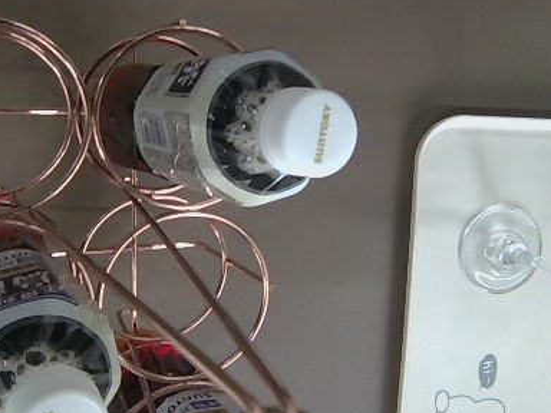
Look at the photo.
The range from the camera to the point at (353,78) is forty-nine centimetres.
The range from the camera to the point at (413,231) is fifty-one centimetres.
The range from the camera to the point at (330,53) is forty-eight centimetres.
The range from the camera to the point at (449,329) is fifty-four centimetres.
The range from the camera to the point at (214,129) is twenty-six centimetres.
